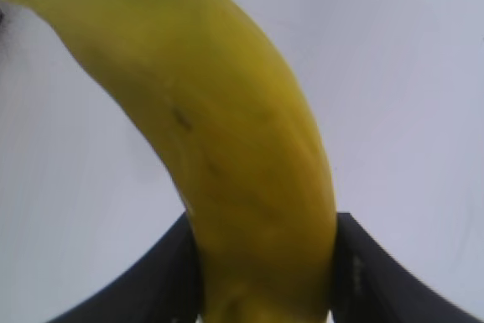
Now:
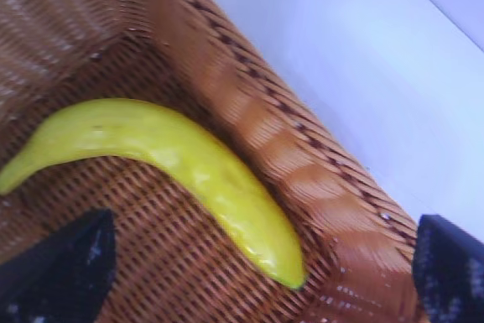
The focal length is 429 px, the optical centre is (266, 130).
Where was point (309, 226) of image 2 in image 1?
out of view
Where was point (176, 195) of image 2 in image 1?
out of view
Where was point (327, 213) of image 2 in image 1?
out of view
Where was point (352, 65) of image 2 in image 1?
out of view
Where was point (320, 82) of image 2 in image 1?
out of view
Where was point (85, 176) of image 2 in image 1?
out of view
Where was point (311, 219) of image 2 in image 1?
out of view
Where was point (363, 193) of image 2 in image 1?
out of view
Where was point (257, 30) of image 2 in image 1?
out of view
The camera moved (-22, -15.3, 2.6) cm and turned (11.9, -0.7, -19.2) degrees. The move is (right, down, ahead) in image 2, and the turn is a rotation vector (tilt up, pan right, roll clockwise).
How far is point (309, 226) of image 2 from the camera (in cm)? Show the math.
In image 1: out of view, so can't triangulate
Depth by eye ≈ 27.4 cm
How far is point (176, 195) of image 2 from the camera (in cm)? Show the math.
In image 1: out of view, so can't triangulate
Depth by eye ≈ 26.7 cm
